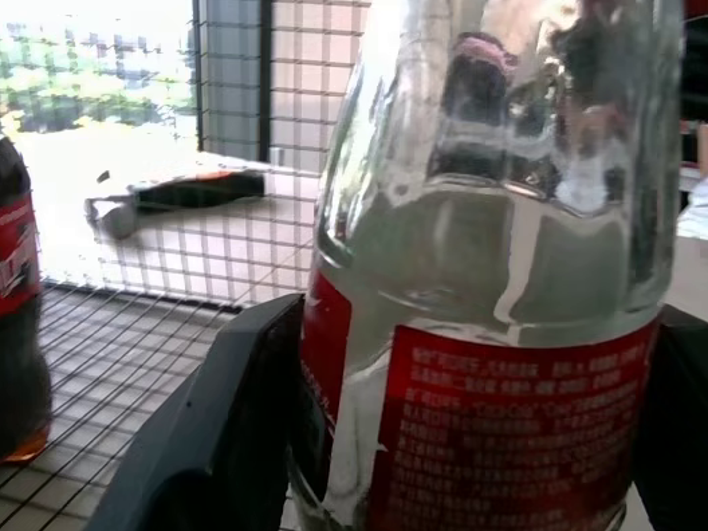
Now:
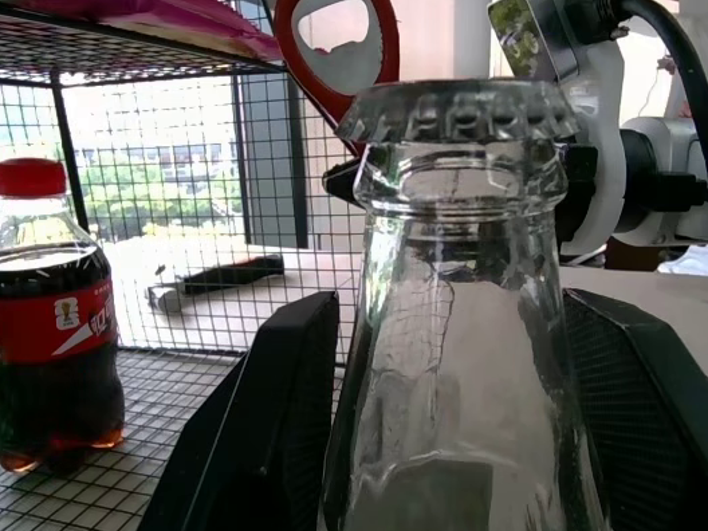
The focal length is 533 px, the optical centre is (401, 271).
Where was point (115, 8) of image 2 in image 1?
out of view
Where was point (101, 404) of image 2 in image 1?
[15, 398]
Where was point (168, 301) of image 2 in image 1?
[117, 220]
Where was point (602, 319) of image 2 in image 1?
on the gripper
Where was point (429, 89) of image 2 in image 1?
moved
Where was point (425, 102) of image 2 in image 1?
moved
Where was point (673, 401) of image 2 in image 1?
on the gripper
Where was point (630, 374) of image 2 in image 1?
on the gripper
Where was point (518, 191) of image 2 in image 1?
out of view
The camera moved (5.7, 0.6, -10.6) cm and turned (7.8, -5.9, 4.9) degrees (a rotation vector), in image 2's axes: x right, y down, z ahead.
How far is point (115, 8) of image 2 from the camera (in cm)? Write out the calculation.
Match in image 1: out of view, so can't triangulate
Estimated depth ≈ 18.8 cm
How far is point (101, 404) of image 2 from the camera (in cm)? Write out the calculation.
Match in image 1: (15, 398)
Lens distortion: too large to triangulate
Estimated depth ≈ 28.5 cm
